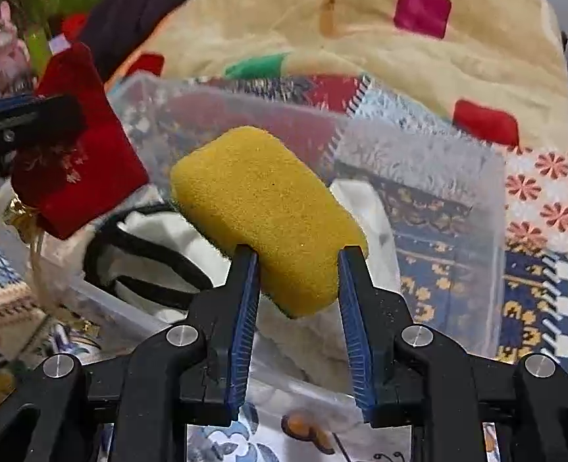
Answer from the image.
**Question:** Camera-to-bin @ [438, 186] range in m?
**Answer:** Approx. 0.239 m.

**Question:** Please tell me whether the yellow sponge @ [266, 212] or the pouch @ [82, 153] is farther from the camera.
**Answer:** The pouch.

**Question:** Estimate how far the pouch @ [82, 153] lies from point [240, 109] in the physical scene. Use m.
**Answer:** Approx. 0.119 m.

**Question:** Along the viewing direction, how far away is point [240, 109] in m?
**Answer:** Approx. 0.255 m.

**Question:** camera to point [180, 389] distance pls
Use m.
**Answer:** Approx. 0.073 m.

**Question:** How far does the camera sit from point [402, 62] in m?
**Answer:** Approx. 0.473 m.

